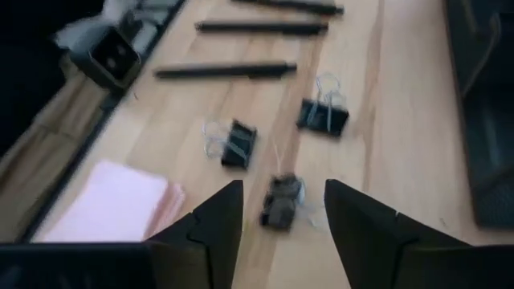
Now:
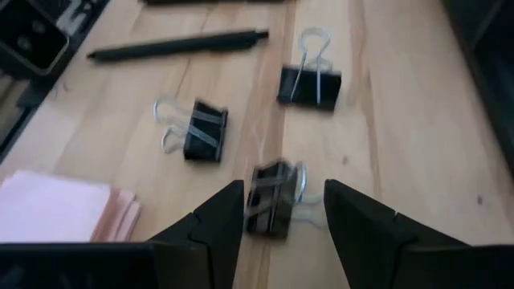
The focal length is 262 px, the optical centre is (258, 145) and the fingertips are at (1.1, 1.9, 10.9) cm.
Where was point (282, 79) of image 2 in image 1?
[301, 109]
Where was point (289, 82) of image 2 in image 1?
[307, 112]
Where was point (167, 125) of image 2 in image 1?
[210, 136]
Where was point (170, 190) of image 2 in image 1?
[208, 187]
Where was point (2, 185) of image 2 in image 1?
[93, 170]
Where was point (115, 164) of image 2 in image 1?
[170, 162]
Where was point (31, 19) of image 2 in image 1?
[116, 44]
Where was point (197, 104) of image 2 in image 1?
[234, 124]
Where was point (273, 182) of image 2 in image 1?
[284, 188]
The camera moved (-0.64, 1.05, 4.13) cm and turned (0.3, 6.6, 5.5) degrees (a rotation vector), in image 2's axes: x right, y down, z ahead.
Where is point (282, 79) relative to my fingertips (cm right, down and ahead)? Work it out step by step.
Match in image 1: (301, 109)
Lens distortion: small
With the camera's turn undone = (301, 109) rotated by (-0.3, -6.6, -5.5) degrees = (267, 108)
Shift in y = 108 - 79 = 29 px
Pixels from centre = 108 - 145 = -37 px
Depth = (focal length * move down - pixels from centre * move ahead) / shift = (262 * 1.05 - (-37) * 4.13) / 29 = (275.1 - (-152.81)) / 29 = 427.91 / 29 = 14.8 cm
Right of the camera = (x - centre x) * depth / focal length = (282 - 258) * 14.8 / 262 = 1.4 cm
Down from the camera = (y - centre y) * depth / focal length = (79 - 145) * 14.8 / 262 = -3.7 cm
Offset = (right, down, depth) - fingertips = (1.4, -3.7, 14.8) - (1.1, 1.9, 10.9) = (0.3, -5.6, 3.9) cm
Would the fingertips close on that exact spot? no
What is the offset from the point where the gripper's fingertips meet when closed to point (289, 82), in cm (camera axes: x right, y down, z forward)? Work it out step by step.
Match in image 1: (307, 112)
Lens distortion: small
With the camera's turn undone = (307, 112) rotated by (-0.3, -6.6, -5.5) degrees = (273, 111)
Shift in y = 111 - 82 = 29 px
Pixels from centre = 111 - 145 = -34 px
Depth = (focal length * move down - pixels from centre * move ahead) / shift = (262 * 1.05 - (-34) * 4.13) / 29 = (275.1 - (-140.42)) / 29 = 415.52 / 29 = 14.3 cm
Right of the camera = (x - centre x) * depth / focal length = (289 - 258) * 14.3 / 262 = 1.7 cm
Down from the camera = (y - centre y) * depth / focal length = (82 - 145) * 14.3 / 262 = -3.4 cm
Offset = (right, down, depth) - fingertips = (1.7, -3.4, 14.3) - (1.1, 1.9, 10.9) = (0.6, -5.3, 3.4) cm
Would the fingertips close on that exact spot? no
